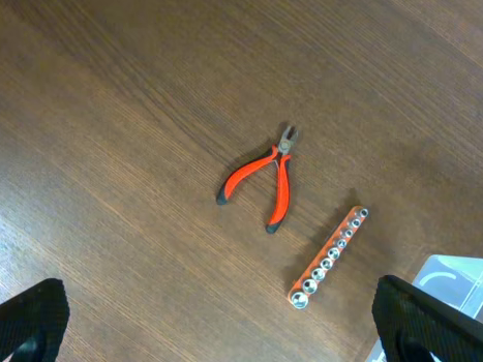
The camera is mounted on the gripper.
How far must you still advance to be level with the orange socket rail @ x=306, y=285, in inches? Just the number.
7.1

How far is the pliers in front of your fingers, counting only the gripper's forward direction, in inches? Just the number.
9.9

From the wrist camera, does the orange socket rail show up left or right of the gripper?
right

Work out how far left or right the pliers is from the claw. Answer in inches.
right by 2.2

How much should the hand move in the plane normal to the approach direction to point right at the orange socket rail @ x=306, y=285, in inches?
right by 3.2, down by 6.7

